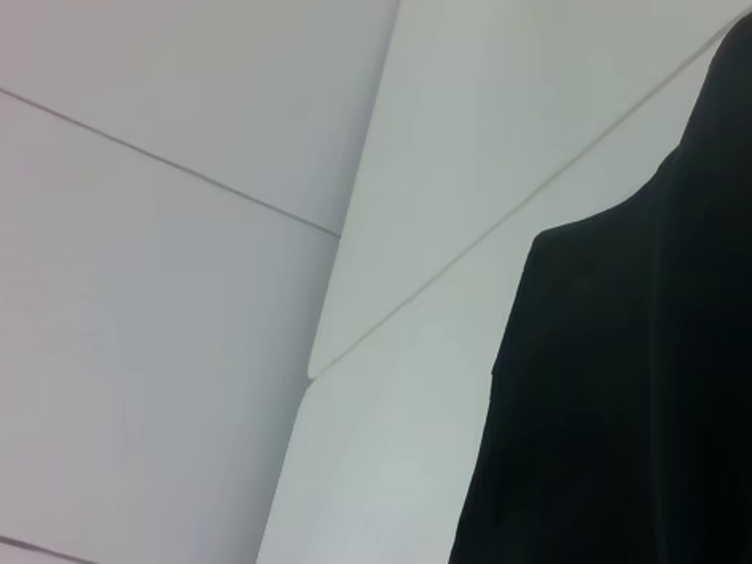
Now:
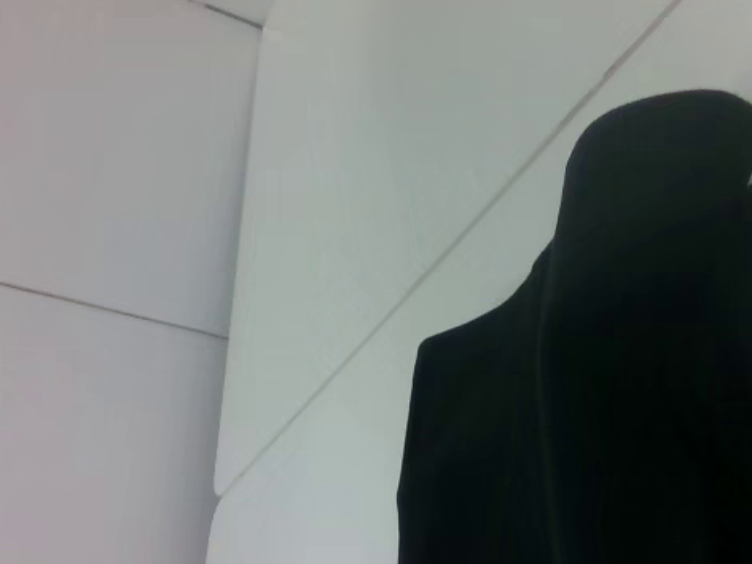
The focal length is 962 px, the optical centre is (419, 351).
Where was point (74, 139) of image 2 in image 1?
[224, 25]
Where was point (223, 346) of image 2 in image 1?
[335, 243]
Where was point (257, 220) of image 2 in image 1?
[383, 127]
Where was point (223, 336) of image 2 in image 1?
[336, 234]
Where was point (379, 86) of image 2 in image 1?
[525, 5]
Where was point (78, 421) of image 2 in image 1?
[194, 290]
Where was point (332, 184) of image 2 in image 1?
[463, 96]
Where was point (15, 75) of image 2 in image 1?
out of view
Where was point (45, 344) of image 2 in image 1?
[174, 215]
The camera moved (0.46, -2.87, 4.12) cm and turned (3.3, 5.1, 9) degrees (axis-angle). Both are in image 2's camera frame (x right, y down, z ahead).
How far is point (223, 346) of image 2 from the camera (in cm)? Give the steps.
Match in image 1: (335, 243)
Lens distortion: small
Without the rotation = (335, 243) rotated by (-3.3, -5.1, -9) degrees = (237, 319)
Disparity in y = 319 - 346 = -27 px
Pixels from centre = 319 - 351 = -32 px
Depth = (focal length * move down - pixels from centre * move ahead) / disparity = (962 * (-2.87) - (-32) * 4.12) / (-27) = (-2760.94 - (-131.84)) / (-27) = -2629.1 / (-27) = 97.4 cm
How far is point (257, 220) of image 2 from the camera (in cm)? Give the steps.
Match in image 1: (383, 127)
Lens distortion: small
Without the rotation = (383, 127) rotated by (-3.3, -5.1, -9) degrees = (268, 198)
Disparity in y = 198 - 220 = -22 px
Pixels from centre = 198 - 351 = -153 px
Depth = (focal length * move down - pixels from centre * move ahead) / disparity = (962 * (-2.87) - (-153) * 4.12) / (-22) = (-2760.94 - (-630.36)) / (-22) = -2130.58 / (-22) = 96.8 cm
